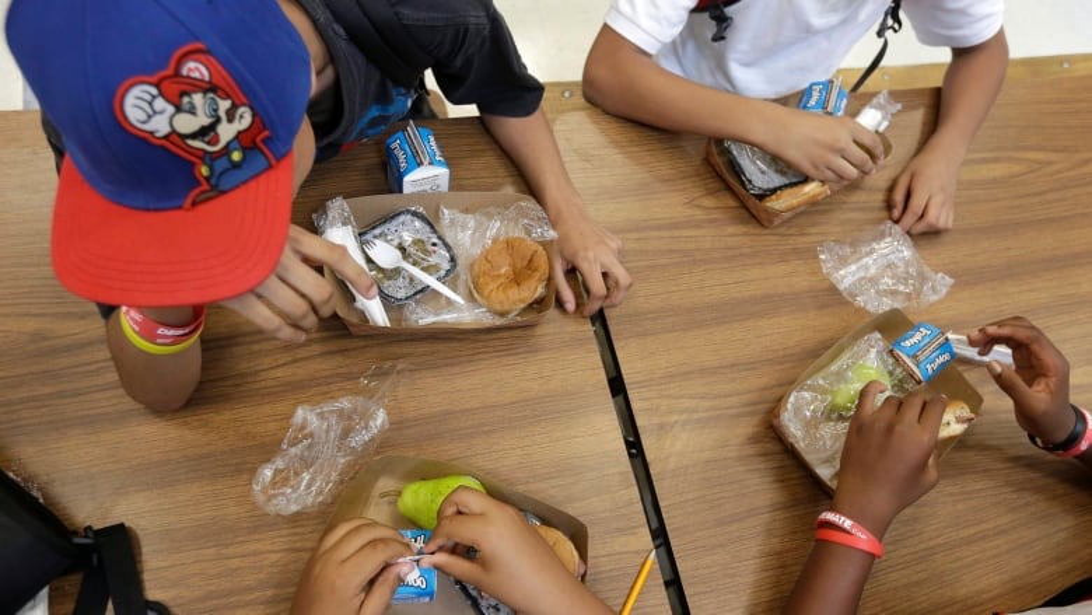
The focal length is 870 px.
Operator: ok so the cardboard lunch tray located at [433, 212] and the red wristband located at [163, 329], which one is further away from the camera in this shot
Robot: cardboard lunch tray
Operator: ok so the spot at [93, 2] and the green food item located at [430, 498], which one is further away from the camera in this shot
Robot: green food item located at [430, 498]
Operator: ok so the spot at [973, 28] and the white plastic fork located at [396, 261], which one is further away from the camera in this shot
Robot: spot at [973, 28]
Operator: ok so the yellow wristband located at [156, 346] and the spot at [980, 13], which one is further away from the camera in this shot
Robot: spot at [980, 13]
